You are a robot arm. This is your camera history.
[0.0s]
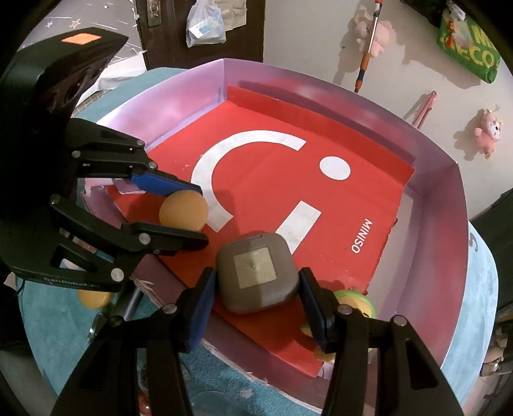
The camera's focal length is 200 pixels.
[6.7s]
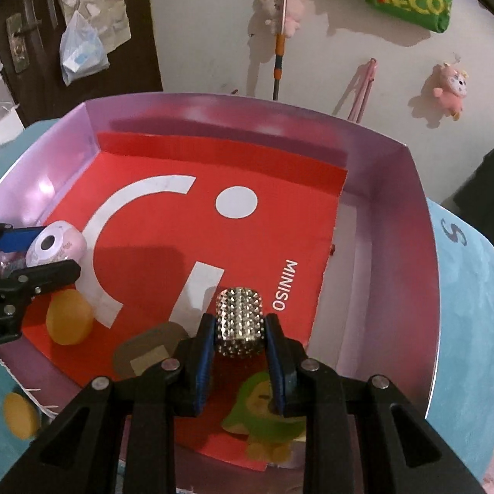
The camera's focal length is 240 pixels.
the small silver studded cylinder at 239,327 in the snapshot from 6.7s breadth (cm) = 2
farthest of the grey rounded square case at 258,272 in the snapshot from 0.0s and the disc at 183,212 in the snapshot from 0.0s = disc
